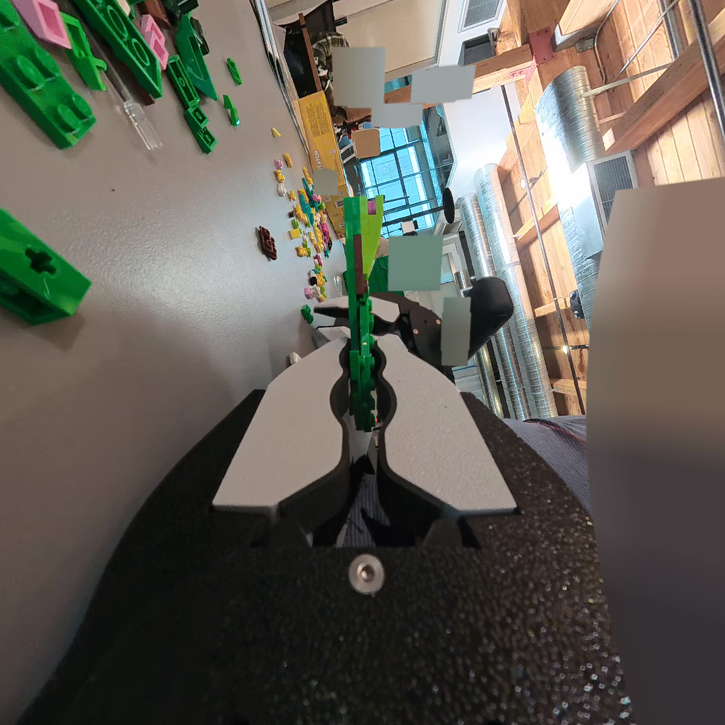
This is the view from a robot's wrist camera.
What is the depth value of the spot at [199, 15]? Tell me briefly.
18.6cm, roughly.
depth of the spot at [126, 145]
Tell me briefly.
About 9.4cm.
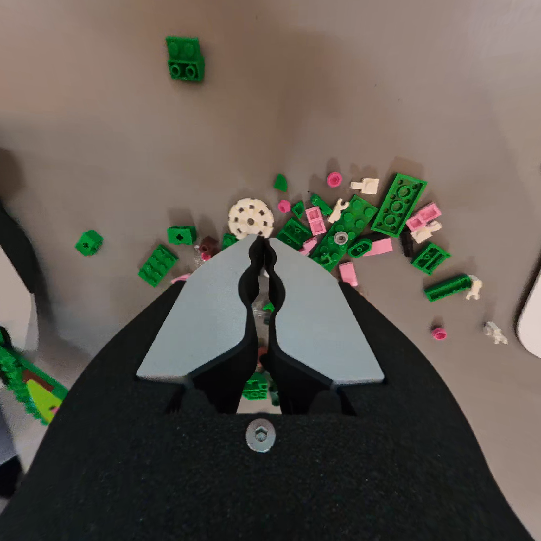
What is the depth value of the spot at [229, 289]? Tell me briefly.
9.1cm, roughly.
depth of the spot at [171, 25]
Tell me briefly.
About 12.2cm.
